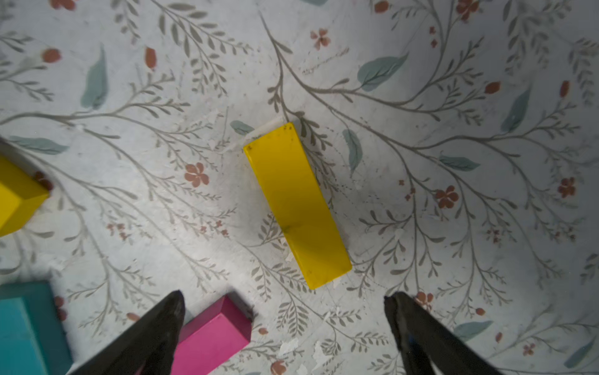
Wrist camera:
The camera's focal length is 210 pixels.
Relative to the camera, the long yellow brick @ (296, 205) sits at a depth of 11.8 centimeters.
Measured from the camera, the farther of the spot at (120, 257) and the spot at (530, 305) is the spot at (530, 305).
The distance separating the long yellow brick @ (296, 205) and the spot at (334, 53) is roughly 8.4 centimeters.
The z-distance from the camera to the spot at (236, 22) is 11.3 centimeters.
